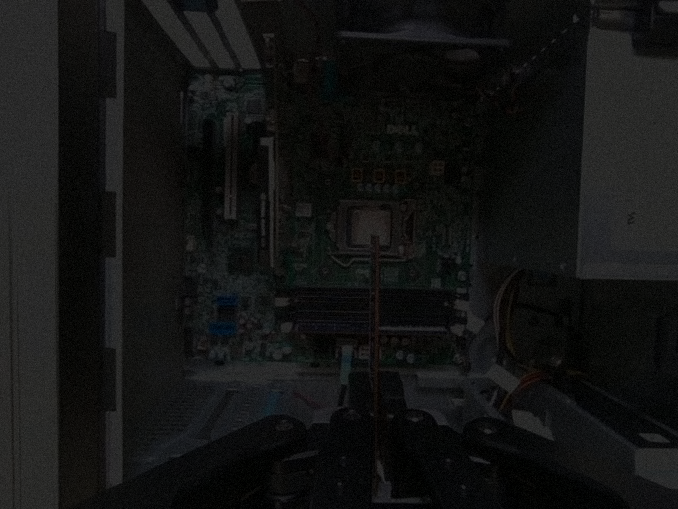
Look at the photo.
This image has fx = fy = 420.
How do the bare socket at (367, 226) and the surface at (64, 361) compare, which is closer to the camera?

the surface at (64, 361)

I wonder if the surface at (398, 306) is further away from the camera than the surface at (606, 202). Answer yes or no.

yes

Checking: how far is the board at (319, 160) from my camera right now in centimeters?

35.5 cm

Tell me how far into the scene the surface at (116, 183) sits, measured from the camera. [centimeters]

20.4 cm

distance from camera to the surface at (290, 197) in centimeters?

35.1 cm

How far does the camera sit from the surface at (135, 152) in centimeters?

27.0 cm

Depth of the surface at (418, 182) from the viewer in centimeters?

35.9 cm

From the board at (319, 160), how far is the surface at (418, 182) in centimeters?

8.7 cm

